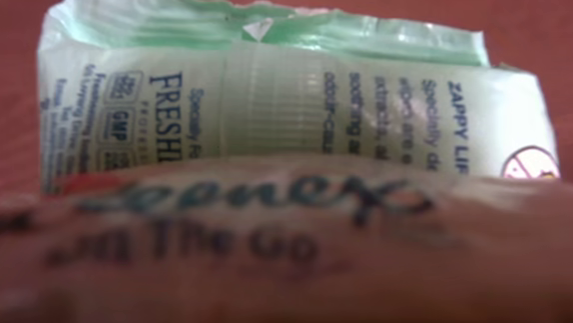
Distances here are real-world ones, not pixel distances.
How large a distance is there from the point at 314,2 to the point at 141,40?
26.5 cm

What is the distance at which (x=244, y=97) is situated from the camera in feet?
0.271

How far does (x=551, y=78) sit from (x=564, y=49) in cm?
4.3

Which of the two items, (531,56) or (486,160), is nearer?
(486,160)

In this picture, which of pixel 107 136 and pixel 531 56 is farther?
pixel 531 56

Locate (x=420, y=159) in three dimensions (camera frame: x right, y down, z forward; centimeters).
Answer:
(3.4, 0.0, 8.0)

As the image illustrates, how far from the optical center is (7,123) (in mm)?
267

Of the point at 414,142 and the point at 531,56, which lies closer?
the point at 414,142

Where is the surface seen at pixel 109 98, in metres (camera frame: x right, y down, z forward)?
(-0.046, -0.016, 0.085)

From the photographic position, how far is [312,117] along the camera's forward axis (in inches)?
3.22

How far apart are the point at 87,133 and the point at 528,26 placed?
0.449 meters

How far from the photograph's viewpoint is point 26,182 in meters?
0.262

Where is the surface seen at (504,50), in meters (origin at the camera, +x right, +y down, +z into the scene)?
(0.240, -0.122, 0.347)

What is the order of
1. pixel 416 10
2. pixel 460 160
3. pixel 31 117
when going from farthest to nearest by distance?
pixel 416 10 → pixel 31 117 → pixel 460 160

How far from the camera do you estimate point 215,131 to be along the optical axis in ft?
0.268

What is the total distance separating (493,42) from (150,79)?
1.265ft

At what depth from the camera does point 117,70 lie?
8.8 cm

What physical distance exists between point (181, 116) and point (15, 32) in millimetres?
298

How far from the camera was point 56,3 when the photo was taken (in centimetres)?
28.8

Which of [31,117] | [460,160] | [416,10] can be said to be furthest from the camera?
[416,10]

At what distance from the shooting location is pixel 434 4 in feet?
1.128

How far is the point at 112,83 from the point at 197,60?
0.023m

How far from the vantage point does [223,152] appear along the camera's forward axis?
8.1 cm
